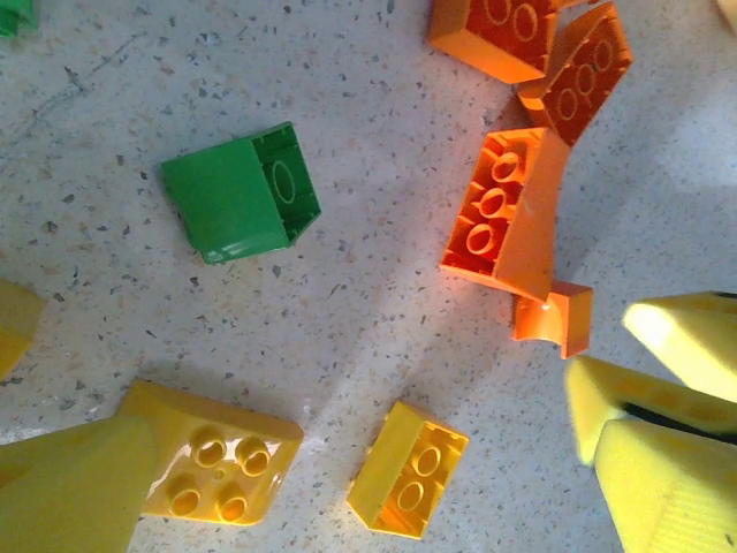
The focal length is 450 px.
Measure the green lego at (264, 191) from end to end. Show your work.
Real size ≈ 4.2 cm
Opposite edges: (182, 218), (309, 177)
Size in pixels = √((309 - 182)² + (218 - 177)²) = 133 px
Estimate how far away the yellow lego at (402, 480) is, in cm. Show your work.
Real size ≈ 4.9 cm
Opposite edges: (377, 531), (433, 417)
Size in pixels = √((433 - 377)² + (531 - 417)²) = 127 px
Depth = focal length · real size / size in pixels = 450 · 4.9 / 127 = 17.4 cm
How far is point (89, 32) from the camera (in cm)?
11.8
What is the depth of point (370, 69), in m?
0.16
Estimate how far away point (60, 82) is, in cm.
11.6
